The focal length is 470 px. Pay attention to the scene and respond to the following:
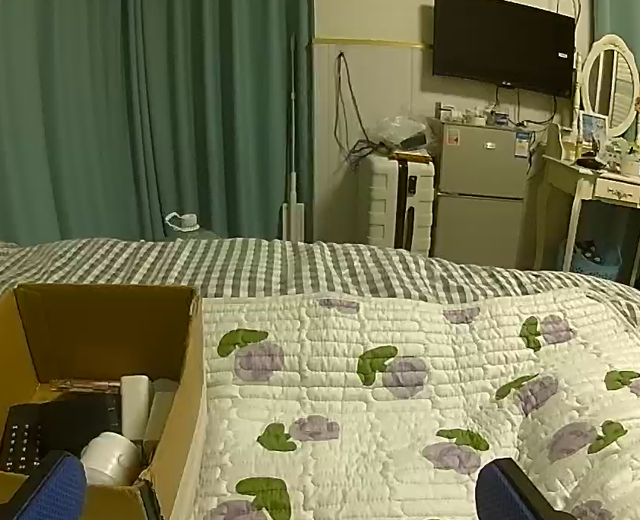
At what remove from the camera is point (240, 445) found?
363mm

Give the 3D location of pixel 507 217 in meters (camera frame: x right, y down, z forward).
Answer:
(0.821, -0.204, 1.951)

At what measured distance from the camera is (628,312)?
0.503 metres

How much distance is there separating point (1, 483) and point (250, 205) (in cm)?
225.1

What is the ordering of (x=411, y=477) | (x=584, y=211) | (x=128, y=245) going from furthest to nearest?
(x=584, y=211), (x=128, y=245), (x=411, y=477)

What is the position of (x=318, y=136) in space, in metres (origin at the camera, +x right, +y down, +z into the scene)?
(0.000, -0.603, 2.243)

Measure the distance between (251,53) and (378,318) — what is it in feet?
6.660

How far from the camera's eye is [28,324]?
38.3 cm

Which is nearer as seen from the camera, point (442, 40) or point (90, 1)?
point (90, 1)

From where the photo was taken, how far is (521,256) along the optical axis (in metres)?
2.288

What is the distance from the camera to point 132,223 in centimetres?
229.4

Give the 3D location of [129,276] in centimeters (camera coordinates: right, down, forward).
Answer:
(-24.8, 1.7, 58.1)

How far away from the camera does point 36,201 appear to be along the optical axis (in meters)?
1.420

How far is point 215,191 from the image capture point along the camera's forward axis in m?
2.367

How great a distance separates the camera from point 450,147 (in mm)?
1844

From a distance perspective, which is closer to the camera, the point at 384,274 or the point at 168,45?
the point at 384,274

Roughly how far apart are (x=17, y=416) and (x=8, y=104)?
1.325 meters

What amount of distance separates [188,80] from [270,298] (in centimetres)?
201.5

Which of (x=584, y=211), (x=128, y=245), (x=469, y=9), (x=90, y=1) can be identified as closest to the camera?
(x=128, y=245)

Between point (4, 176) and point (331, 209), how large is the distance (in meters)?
1.536

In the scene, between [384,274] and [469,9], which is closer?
[384,274]

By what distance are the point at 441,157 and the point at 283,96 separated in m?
0.862

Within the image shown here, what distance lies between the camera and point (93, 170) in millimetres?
1861
